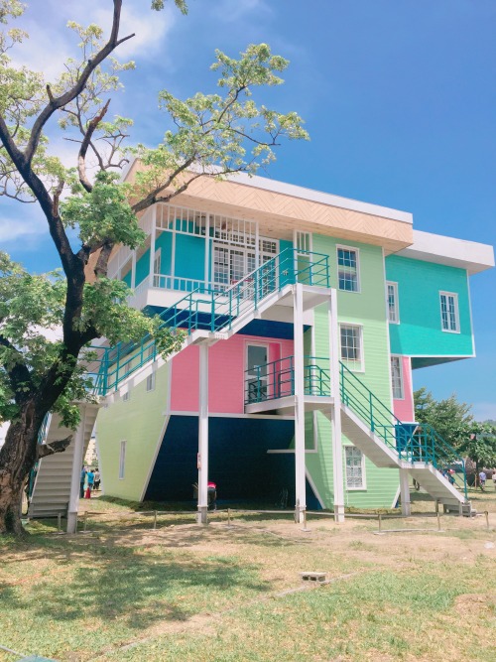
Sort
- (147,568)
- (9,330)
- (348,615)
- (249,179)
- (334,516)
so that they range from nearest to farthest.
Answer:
(348,615)
(147,568)
(9,330)
(334,516)
(249,179)

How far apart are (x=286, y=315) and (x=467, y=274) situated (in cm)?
1114

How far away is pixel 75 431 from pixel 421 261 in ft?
55.1

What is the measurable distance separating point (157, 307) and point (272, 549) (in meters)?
8.34

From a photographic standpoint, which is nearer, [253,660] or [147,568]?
[253,660]

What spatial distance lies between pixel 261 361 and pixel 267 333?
1052mm

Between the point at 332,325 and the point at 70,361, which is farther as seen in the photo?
the point at 332,325

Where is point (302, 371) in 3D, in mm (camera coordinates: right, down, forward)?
(1594, 1199, 16859)

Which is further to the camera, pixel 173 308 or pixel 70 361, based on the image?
pixel 173 308

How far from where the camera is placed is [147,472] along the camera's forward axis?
771 inches

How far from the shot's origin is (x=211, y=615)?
6809 millimetres

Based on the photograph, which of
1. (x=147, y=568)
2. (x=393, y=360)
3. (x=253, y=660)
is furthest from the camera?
(x=393, y=360)

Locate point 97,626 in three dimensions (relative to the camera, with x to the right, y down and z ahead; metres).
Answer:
(-1.68, 3.30, 6.39)

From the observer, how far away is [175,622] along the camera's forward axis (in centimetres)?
655

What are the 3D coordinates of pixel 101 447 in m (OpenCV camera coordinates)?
(-6.77, 5.37, 26.45)

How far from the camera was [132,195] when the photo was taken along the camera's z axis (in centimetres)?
1567

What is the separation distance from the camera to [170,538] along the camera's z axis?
1316 centimetres

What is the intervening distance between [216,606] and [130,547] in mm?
5212

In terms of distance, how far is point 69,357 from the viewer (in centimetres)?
1300

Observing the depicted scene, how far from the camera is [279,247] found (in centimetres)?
2141

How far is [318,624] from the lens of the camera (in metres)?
6.41

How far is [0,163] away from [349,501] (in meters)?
15.4

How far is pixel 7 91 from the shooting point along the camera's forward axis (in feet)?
45.5
